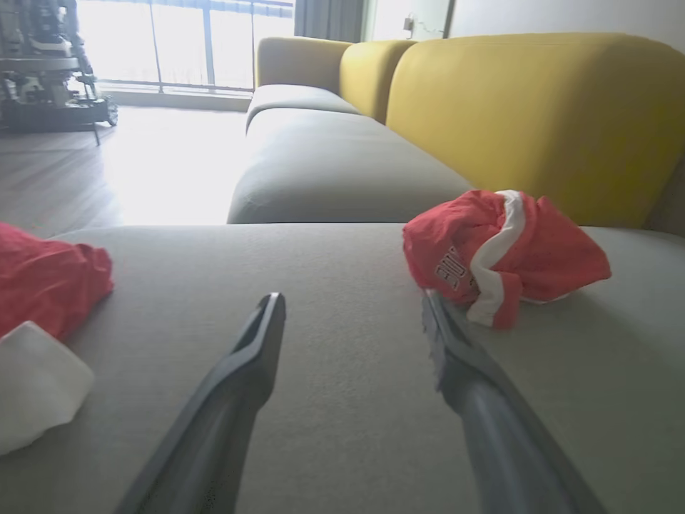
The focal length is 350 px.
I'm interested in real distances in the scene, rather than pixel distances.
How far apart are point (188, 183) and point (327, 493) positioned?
1.729 metres

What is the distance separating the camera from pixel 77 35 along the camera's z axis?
90.03 inches

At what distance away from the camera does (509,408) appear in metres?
0.064

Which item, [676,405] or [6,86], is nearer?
[676,405]

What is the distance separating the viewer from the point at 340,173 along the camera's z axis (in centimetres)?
73.2

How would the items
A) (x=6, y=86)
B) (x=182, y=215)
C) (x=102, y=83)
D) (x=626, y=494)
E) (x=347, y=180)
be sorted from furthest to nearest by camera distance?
(x=102, y=83)
(x=6, y=86)
(x=182, y=215)
(x=347, y=180)
(x=626, y=494)

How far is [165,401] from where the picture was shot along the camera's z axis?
0.720 feet

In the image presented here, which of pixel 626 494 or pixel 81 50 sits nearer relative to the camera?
pixel 626 494

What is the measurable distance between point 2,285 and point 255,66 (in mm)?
2875

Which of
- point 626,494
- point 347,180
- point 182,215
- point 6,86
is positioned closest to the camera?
point 626,494

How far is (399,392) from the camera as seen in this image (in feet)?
0.777

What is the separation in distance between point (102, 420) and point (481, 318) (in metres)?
0.285

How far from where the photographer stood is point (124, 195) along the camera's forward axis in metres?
1.486

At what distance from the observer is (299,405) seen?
224mm

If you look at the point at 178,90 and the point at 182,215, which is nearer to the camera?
the point at 182,215

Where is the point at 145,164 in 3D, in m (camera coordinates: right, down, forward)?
(-1.037, -0.488, 1.874)

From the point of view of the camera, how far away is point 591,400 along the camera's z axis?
0.243 m

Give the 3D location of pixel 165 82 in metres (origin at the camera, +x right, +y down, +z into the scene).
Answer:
(-1.750, -1.732, 3.529)

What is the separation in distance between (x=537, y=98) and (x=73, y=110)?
277.4cm

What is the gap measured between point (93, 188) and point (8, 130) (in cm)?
142.4

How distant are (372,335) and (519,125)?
68.6 centimetres

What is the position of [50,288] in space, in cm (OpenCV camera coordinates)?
(-21.3, 2.3, 25.2)

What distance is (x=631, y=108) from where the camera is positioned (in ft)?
2.041
